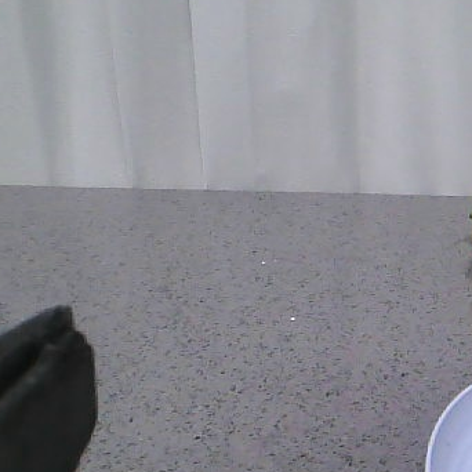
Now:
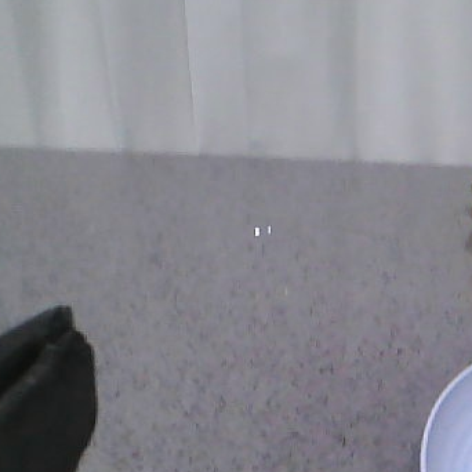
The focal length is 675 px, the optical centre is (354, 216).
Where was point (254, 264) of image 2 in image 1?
[261, 293]
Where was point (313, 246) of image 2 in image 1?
[318, 275]
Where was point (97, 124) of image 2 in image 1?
[107, 163]
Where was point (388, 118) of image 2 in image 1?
[389, 150]
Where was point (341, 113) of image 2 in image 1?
[343, 147]
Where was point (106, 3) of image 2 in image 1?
[117, 47]
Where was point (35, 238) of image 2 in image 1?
[49, 272]
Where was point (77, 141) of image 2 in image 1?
[88, 179]
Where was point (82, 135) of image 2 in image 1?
[93, 174]
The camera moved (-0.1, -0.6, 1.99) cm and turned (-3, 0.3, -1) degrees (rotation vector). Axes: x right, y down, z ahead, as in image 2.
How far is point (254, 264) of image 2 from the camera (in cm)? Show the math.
Match in image 1: (261, 293)
Lens distortion: small
With the camera's turn undone = (261, 293) rotated by (3, -0.3, 1) degrees = (257, 256)
Shift in y = 256 - 264 = -8 px, too small to triangulate
Depth ~ 56.7 cm
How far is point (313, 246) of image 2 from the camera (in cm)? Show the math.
Match in image 1: (318, 275)
Lens distortion: small
With the camera's turn undone = (318, 275) rotated by (3, -0.3, 1) degrees = (314, 239)
Shift in y = 239 - 246 = -7 px, too small to triangulate
Depth ~ 59.4 cm
